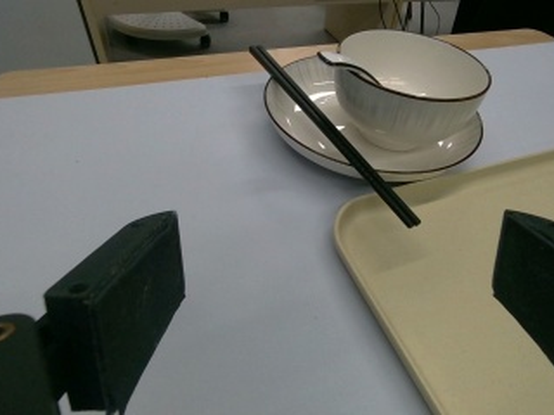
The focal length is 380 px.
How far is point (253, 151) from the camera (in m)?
0.299
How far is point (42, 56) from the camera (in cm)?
112.1
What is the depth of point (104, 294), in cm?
6.3
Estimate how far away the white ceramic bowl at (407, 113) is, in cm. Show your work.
Real span: about 10.0 cm
Edges: (335, 78), (478, 106)
Span in the image = sqrt((478 - 335)^2 + (106 - 78)^2) = 146 px
Distance from the camera = focal length * real span / span in the image = 380 * 10.0 / 146 = 26.0 cm
